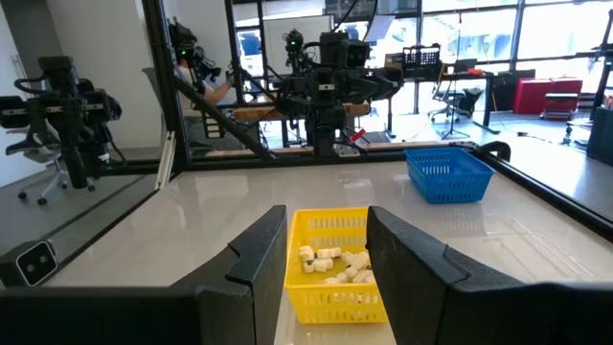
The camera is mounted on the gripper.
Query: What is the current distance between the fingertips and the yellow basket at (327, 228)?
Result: 12 inches
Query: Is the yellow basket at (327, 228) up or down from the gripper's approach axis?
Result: down
